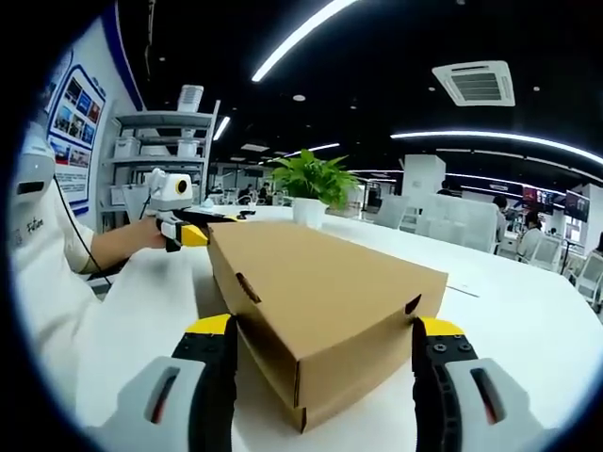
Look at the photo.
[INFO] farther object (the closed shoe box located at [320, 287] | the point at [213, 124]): the point at [213, 124]
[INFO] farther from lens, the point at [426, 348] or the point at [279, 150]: the point at [279, 150]
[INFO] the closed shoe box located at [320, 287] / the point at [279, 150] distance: 5931 millimeters
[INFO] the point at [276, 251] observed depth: 177 millimeters
